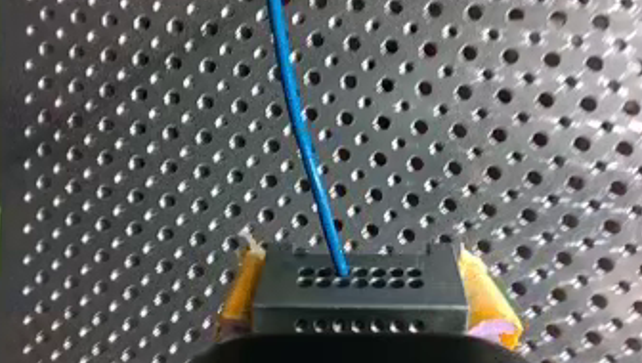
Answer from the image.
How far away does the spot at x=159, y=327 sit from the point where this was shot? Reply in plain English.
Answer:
The depth is 35.5 centimetres.
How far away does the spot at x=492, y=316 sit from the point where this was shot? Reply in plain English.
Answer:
The depth is 11.1 centimetres.
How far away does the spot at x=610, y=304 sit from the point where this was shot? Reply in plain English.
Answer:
The depth is 28.8 centimetres.
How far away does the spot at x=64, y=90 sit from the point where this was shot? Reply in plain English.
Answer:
The depth is 34.6 centimetres.
